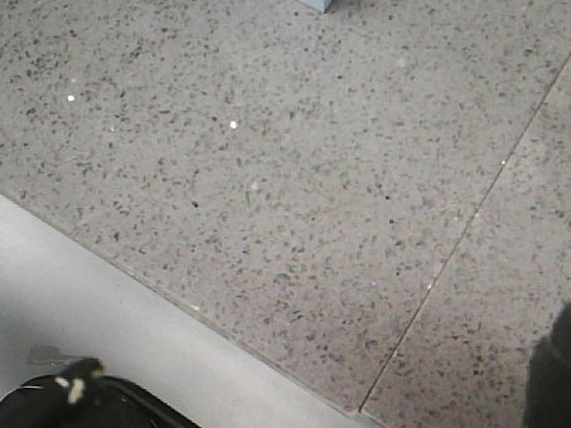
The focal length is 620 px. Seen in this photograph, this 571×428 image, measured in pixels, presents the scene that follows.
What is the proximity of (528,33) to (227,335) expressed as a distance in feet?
0.616

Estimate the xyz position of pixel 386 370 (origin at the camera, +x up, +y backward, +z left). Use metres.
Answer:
(-0.061, -0.239, -0.039)

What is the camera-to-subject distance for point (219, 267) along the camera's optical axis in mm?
254

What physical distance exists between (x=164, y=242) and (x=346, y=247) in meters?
0.075

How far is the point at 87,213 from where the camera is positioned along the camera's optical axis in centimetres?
26.4

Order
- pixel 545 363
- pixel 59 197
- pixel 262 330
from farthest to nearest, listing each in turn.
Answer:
pixel 59 197, pixel 262 330, pixel 545 363

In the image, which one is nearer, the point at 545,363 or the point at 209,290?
the point at 545,363

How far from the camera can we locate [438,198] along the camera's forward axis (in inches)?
10.16

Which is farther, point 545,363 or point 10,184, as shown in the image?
point 10,184

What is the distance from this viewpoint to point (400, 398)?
0.235 meters

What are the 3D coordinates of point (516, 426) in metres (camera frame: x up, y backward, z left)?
(-0.080, -0.230, -0.087)

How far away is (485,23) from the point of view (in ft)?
0.923

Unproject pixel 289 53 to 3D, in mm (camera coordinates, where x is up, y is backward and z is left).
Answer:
(72, -282, -2)

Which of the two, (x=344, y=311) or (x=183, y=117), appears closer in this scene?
(x=344, y=311)

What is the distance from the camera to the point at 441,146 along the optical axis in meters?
0.265

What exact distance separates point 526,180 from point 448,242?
0.043m

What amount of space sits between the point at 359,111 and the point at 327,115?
0.047 feet

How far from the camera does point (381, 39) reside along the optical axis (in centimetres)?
28.1

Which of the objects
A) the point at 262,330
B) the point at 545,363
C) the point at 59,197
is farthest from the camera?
the point at 59,197

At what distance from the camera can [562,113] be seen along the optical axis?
26.6cm

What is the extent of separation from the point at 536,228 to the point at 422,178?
0.165 ft

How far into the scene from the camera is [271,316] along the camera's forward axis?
247mm

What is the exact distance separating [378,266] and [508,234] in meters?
0.055
